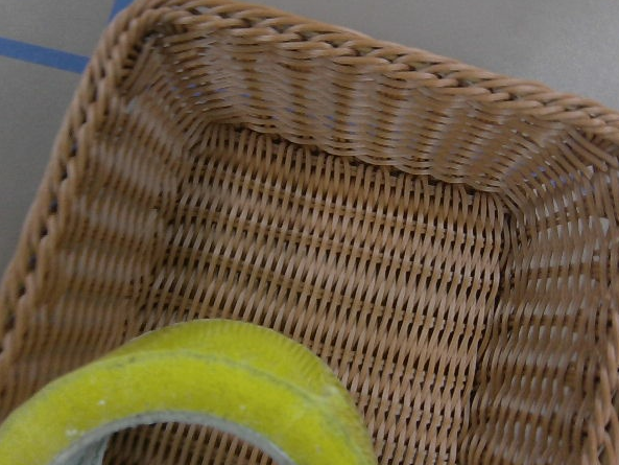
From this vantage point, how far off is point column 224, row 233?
24.5 centimeters
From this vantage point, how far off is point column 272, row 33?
20.1 centimeters
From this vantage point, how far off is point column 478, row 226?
25.3 centimeters
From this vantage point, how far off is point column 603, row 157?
21.0 centimeters
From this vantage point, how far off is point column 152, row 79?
21.9 centimeters
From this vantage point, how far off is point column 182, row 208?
24.6 centimeters
